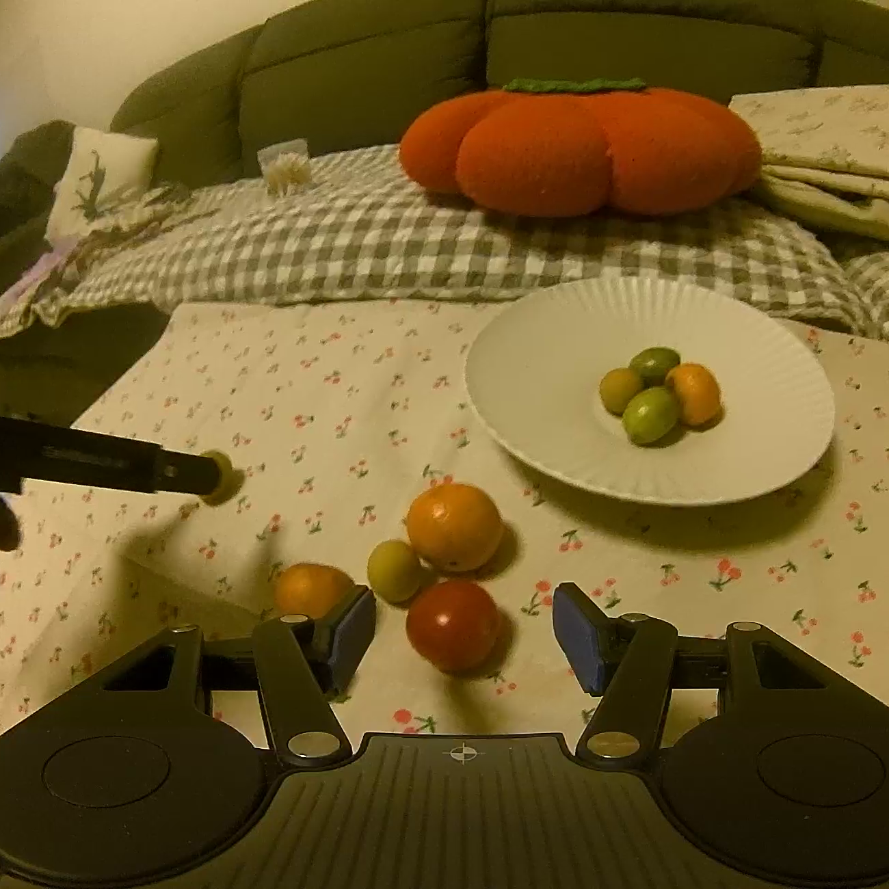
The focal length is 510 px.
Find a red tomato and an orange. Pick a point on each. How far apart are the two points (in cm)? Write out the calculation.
Red tomato: at (455, 619), depth: about 18.4 cm
Orange: at (455, 526), depth: about 21.1 cm
Offset across the image: about 3.2 cm
Depth offset = 21.1 - 18.4 = 2.7 cm
Straight-line distance = sqrt(offset across the image^2 + depth offset^2) = sqrt(3.2^2 + 2.7^2) = 4.2 cm
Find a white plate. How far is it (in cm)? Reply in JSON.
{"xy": [534, 368], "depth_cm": 29.7}
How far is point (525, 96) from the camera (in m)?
0.371
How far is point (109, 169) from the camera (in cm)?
85.8
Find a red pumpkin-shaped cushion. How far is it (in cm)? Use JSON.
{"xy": [652, 152], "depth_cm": 31.3}
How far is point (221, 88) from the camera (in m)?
0.825
